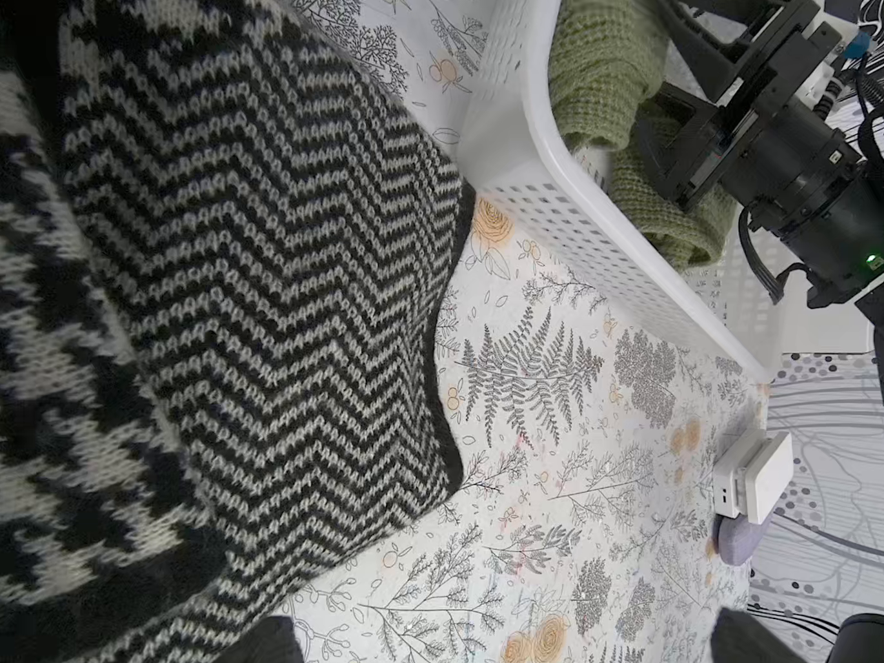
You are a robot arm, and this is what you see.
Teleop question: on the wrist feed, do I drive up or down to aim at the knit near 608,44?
Up.

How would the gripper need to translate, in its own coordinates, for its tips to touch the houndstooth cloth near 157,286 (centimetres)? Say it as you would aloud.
Eleven centimetres to the left, five centimetres up and eight centimetres forward.

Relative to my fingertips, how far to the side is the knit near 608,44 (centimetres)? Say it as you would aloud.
Six centimetres to the right.

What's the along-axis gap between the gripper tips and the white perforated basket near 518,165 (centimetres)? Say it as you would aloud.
Seventeen centimetres.

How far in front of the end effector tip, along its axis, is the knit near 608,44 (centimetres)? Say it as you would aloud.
Twenty-four centimetres.

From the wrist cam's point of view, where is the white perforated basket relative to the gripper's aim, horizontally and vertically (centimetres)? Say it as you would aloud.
One centimetre to the right and eight centimetres up.

